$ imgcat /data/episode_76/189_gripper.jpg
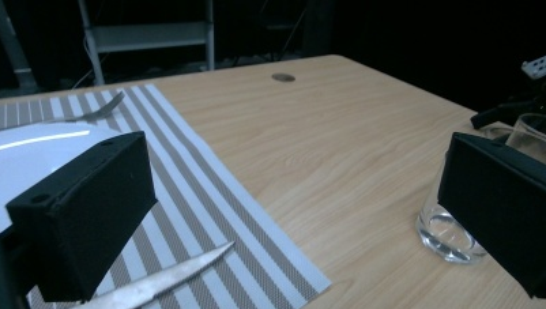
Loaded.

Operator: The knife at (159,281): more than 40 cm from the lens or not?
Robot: No.
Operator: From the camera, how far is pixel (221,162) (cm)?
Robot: 35.6
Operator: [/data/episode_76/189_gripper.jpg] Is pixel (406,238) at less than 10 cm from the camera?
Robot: No.
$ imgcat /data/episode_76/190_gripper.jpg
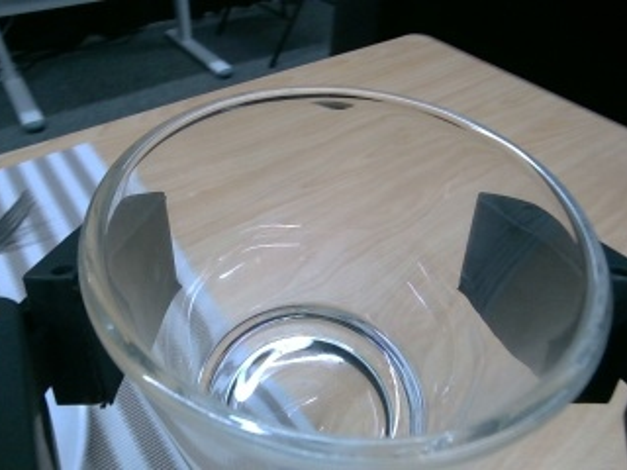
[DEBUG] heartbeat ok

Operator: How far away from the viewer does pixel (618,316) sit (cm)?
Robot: 8.0
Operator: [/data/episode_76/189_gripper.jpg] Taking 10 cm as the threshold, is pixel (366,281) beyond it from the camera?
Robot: Yes.
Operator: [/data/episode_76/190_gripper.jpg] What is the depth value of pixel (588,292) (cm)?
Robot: 7.8
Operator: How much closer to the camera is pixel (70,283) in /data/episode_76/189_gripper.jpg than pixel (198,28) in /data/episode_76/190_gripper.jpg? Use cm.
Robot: 210.0
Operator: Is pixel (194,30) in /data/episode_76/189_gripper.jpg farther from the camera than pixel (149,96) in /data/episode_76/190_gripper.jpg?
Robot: Yes.
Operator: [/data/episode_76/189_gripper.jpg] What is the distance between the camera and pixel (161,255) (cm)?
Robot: 24.6
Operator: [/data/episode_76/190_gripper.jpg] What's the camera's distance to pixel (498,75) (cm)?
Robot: 55.7
